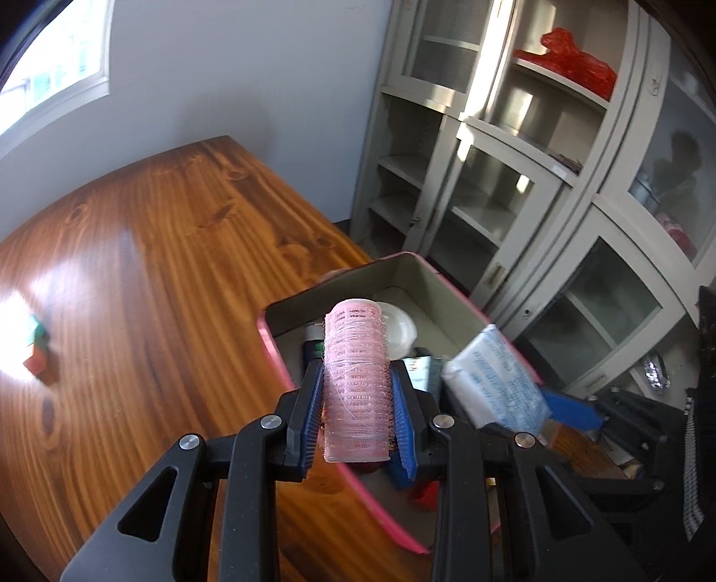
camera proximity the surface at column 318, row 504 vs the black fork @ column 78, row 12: not in this picture
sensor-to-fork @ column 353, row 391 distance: not in this picture
range to the pink hair roller @ column 356, row 381: 0.104 meters
wooden table (x, y): column 134, row 278
the surface at column 255, row 254 distance to camera: 0.331 meters
the surface at column 439, row 320 depth: 0.301 meters
